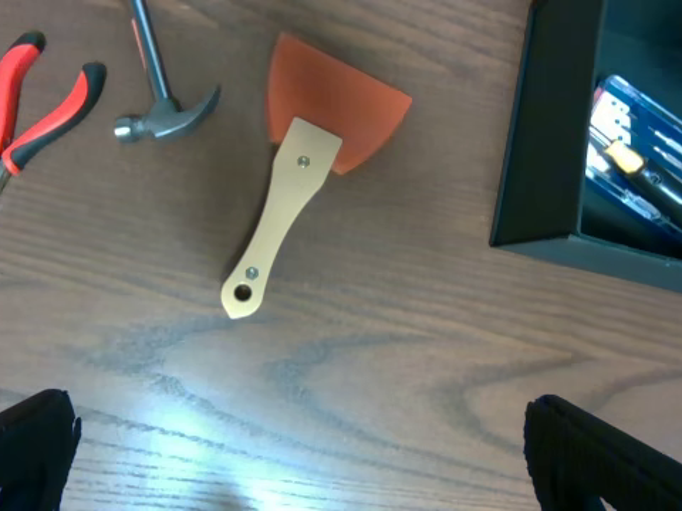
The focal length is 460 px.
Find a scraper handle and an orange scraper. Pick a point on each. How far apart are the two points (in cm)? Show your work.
Scraper handle: pixel (306, 156), depth ≈ 28.4 cm
Orange scraper: pixel (334, 111), depth ≈ 29.6 cm
Offset across the image ≈ 3.7 cm
Depth offset = 29.6 − 28.4 = 1.2 cm
Straight-line distance = √(offset across the image² + depth offset²) = √(3.7² + 1.2²) = 3.9 cm
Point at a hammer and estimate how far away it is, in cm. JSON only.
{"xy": [166, 122], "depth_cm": 27.8}
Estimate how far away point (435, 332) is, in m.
0.302
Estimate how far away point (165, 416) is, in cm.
27.7
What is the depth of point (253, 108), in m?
0.298
